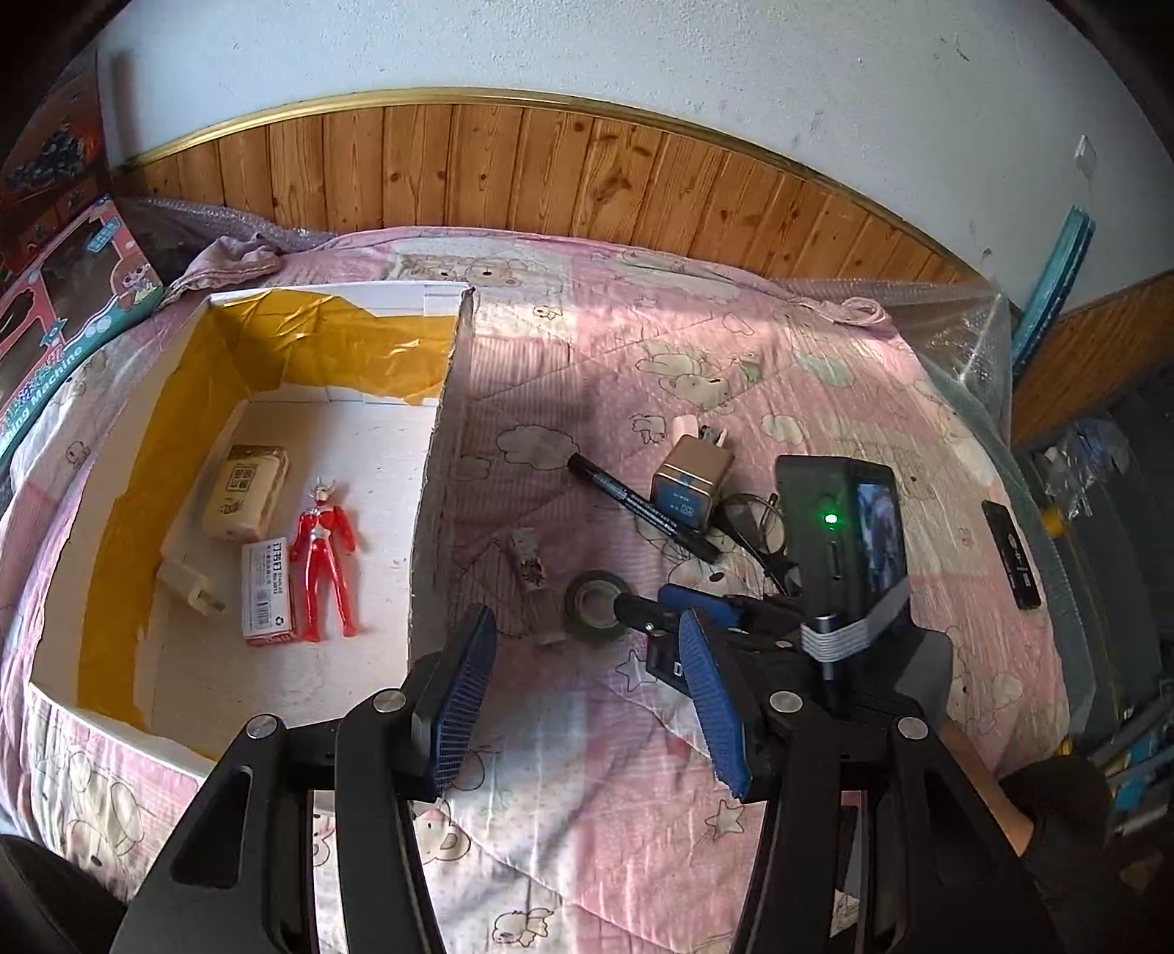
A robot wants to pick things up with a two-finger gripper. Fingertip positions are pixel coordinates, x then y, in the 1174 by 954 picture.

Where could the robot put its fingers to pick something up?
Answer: [[647, 468], [718, 511]]

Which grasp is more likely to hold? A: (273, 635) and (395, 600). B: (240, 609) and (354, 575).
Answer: B

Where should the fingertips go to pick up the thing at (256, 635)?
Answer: [[240, 601], [353, 572]]

